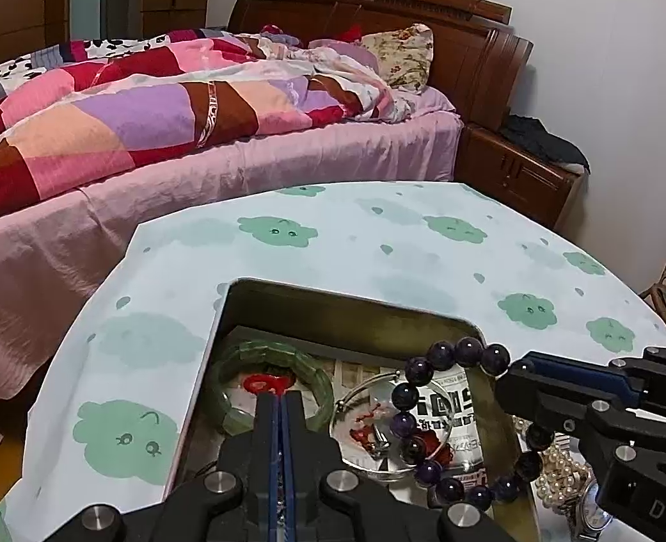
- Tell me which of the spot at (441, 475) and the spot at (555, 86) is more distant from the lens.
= spot at (555, 86)
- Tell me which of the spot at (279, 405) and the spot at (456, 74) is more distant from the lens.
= spot at (456, 74)
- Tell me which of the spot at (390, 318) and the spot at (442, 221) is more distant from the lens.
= spot at (442, 221)
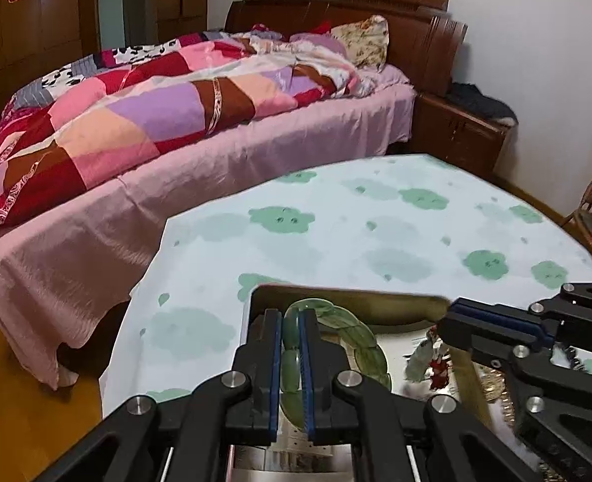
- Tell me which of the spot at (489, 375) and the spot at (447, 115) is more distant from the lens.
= spot at (447, 115)
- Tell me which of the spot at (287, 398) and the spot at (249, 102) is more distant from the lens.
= spot at (249, 102)
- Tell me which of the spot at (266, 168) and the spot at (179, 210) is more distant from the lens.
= spot at (266, 168)
